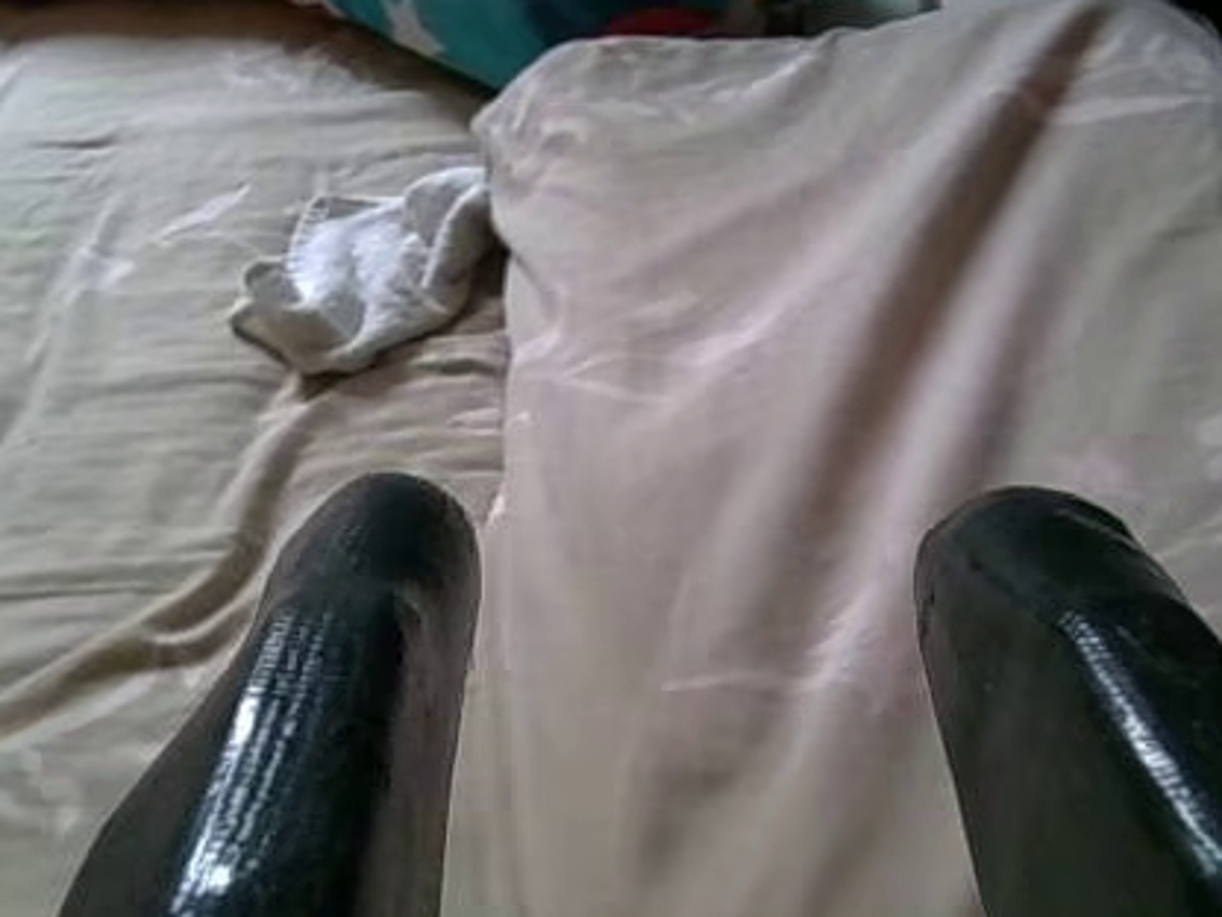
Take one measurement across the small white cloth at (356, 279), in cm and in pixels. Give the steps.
Physical size ≈ 14.7 cm
Opposite edges: (236, 306), (486, 252)
Apparent size = √((486 − 236)² + (306 − 252)²) = 256 px
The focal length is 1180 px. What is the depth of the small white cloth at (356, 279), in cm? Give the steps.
Distance = focal length × physical size / apparent size = 1180 × 14.7 / 256 = 67.8 cm
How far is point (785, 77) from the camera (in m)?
0.63
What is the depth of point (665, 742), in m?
0.33
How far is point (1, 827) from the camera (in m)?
0.46
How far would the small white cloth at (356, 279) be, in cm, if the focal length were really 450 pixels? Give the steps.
Distance = focal length × physical size / apparent size = 450 × 14.7 / 256 = 25.8 cm
